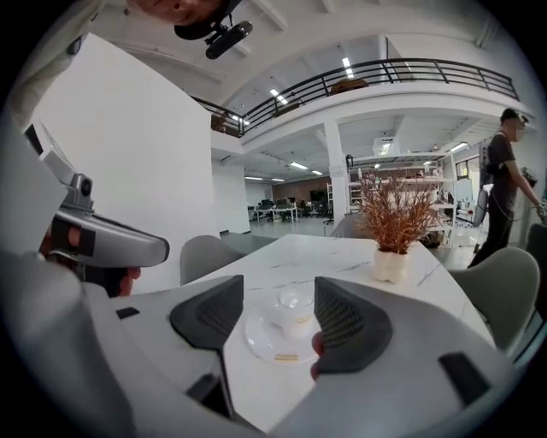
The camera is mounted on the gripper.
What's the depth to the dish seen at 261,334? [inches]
approximately 7.2 in
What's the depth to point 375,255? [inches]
approximately 11.0 in
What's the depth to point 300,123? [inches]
approximately 92.0 in
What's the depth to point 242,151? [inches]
approximately 135.5 in
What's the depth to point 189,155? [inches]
approximately 39.9 in
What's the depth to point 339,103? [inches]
approximately 70.3 in
